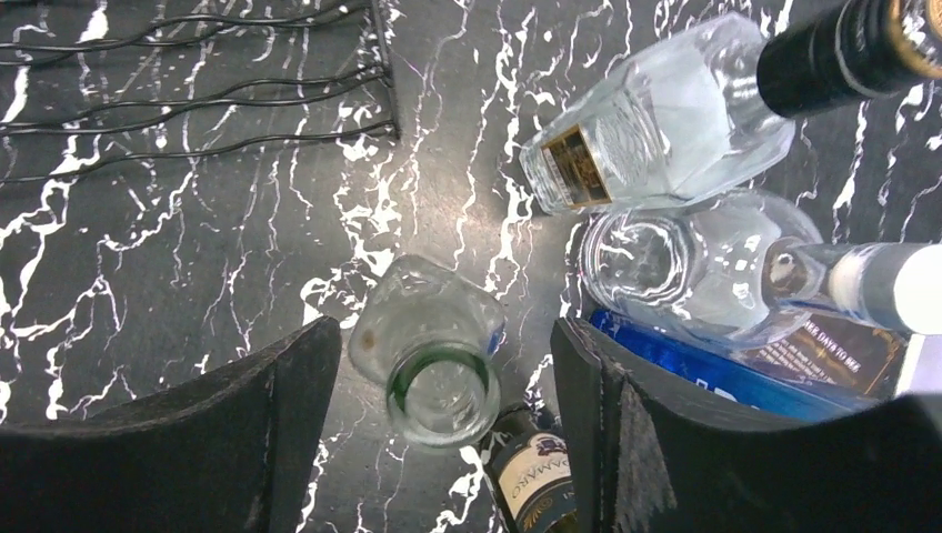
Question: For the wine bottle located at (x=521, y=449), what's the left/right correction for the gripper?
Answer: Right by 4 cm

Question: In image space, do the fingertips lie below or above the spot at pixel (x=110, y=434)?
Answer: Above

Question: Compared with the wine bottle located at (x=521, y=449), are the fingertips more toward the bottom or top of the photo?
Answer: Top

